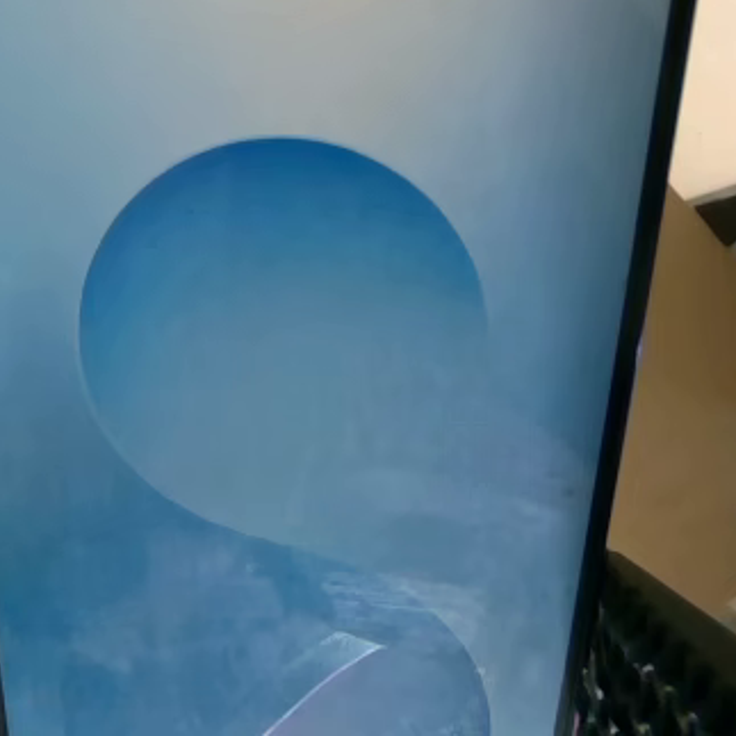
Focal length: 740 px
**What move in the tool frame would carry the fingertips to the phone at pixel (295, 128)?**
0.2 cm to the right, 5.7 cm up, 0.6 cm forward

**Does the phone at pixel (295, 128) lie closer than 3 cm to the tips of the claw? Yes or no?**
no

